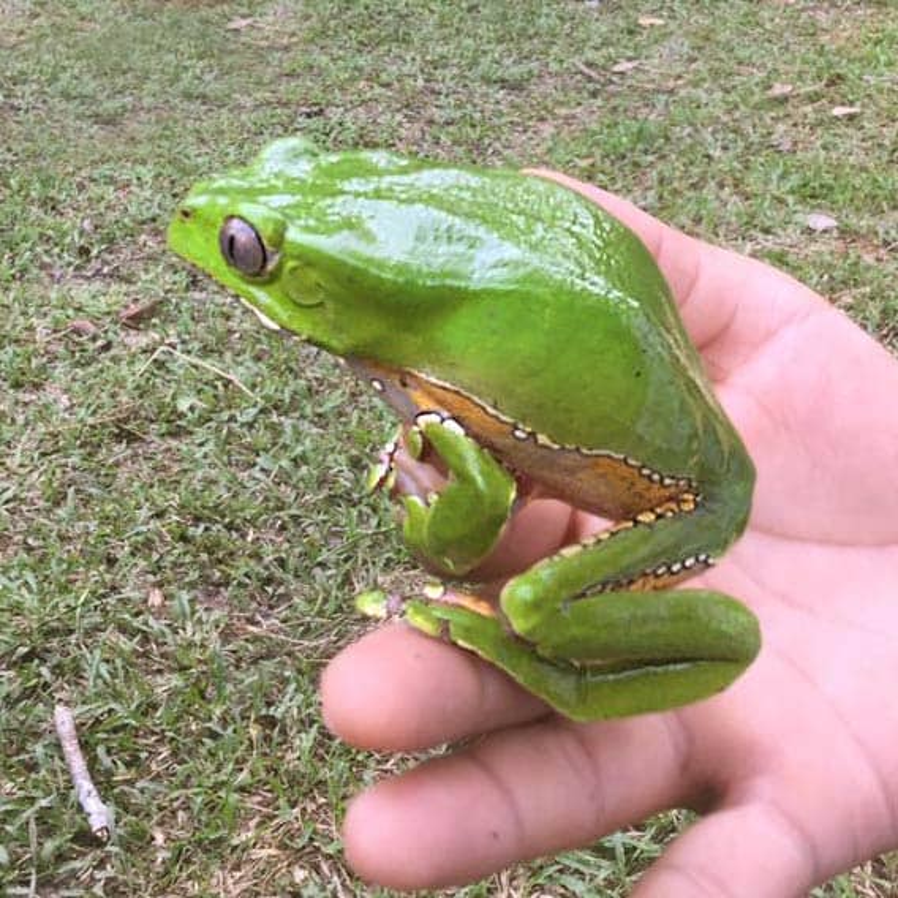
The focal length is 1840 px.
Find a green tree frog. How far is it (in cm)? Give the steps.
Location: (511, 403)
Edges: (298, 138), (729, 679)
Span in the image = sqrt((729 - 298)**2 + (679 - 138)**2) = 692 px
Real span ~ 14.0 cm
Depth = focal length * real span / span in the image = 1840 * 14.0 / 692 = 37.2 cm
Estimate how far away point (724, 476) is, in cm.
38.3
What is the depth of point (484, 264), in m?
0.369
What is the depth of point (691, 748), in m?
0.385
